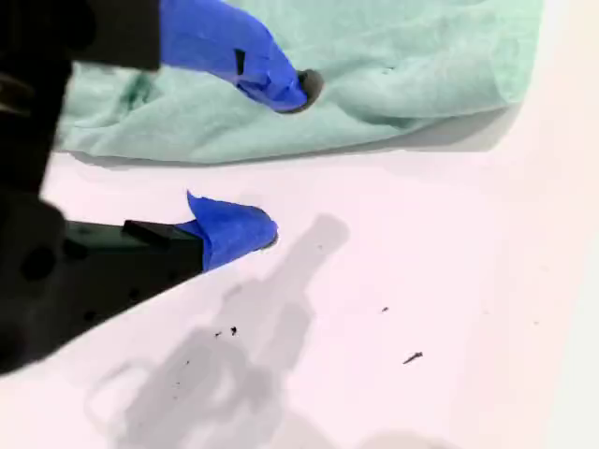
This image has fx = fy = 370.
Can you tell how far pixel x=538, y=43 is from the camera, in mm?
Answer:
155 millimetres
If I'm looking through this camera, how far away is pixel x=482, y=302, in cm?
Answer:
13.6 centimetres
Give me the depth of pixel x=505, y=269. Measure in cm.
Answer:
13.7 centimetres
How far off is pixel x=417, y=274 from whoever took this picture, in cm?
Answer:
14.9 centimetres
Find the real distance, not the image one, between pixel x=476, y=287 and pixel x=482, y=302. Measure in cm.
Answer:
0.6 centimetres
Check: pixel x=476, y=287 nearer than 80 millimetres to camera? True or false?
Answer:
false
